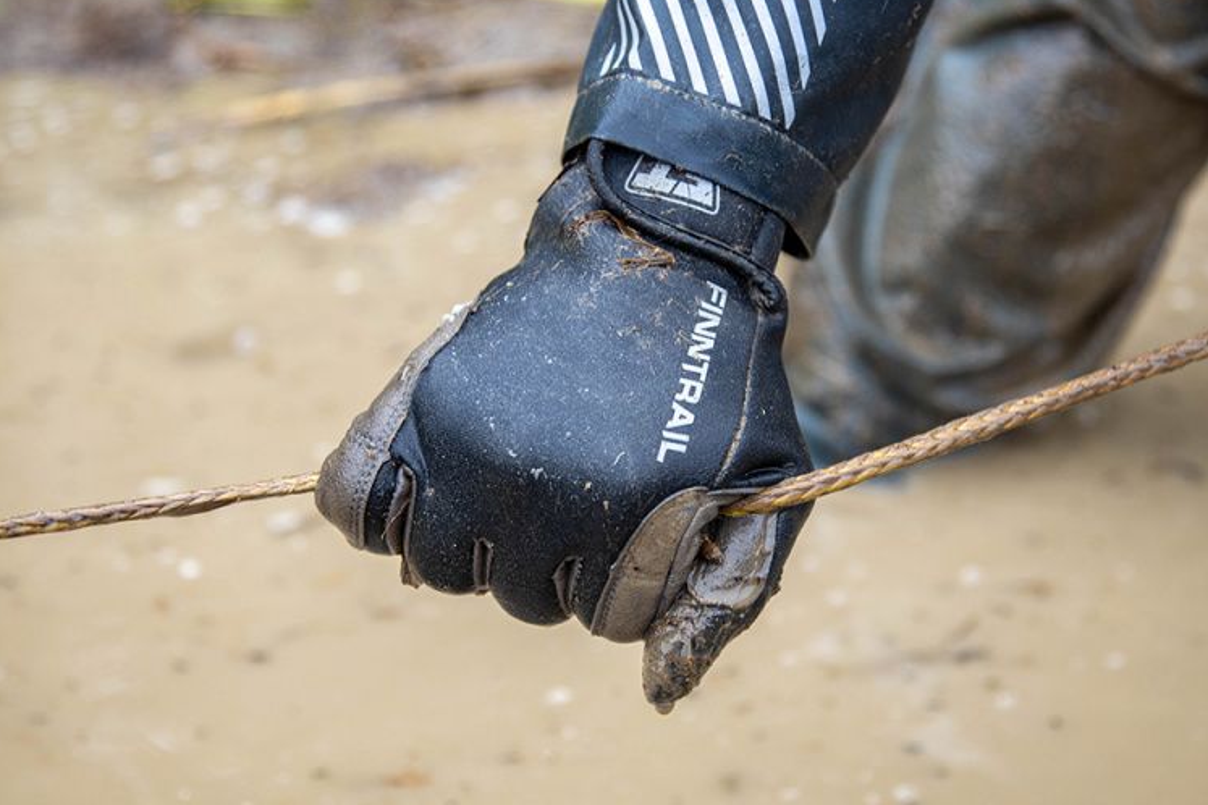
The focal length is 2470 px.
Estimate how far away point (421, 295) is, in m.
1.296
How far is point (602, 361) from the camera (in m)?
0.735
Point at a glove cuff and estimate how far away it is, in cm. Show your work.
Location: (686, 206)
Edges: (587, 160), (780, 249)
Apparent size = √((780 − 587)² + (249 − 160)²) = 213 px
Physical size ≈ 6.5 cm
Distance = focal length × physical size ÷ apparent size = 2470 × 6.5 ÷ 213 = 75.4 cm
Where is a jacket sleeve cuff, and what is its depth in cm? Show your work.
Location: (709, 146)
Edges: (582, 89), (832, 202)
Apparent size = √((832 − 582)² + (202 − 89)²) = 274 px
Physical size ≈ 8.4 cm
Distance = focal length × physical size ÷ apparent size = 2470 × 8.4 ÷ 274 = 75.7 cm
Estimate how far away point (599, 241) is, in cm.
75.3
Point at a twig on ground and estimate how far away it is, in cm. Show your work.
Location: (395, 89)
Edges: (222, 117), (576, 67)
Apparent size = √((576 − 222)² + (117 − 67)²) = 358 px
Physical size ≈ 22.8 cm
Distance = focal length × physical size ÷ apparent size = 2470 × 22.8 ÷ 358 = 157.3 cm
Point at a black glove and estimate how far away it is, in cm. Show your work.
Location: (595, 421)
Edges: (505, 605), (713, 188)
Apparent size = √((713 − 505)² + (605 − 188)²) = 466 px
Physical size ≈ 14.0 cm
Distance = focal length × physical size ÷ apparent size = 2470 × 14.0 ÷ 466 = 74.2 cm
